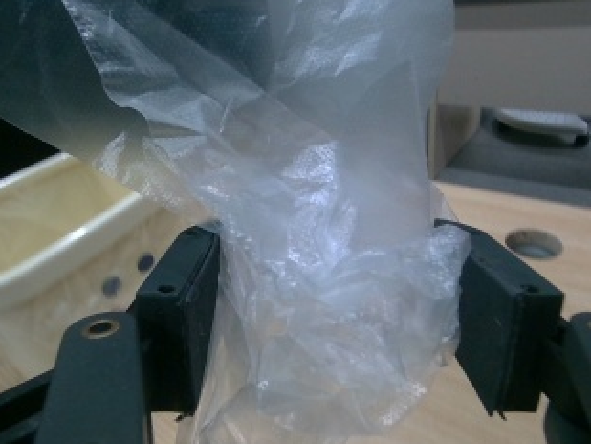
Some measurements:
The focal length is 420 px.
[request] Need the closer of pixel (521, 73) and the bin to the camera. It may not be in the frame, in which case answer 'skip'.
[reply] Should be the bin.
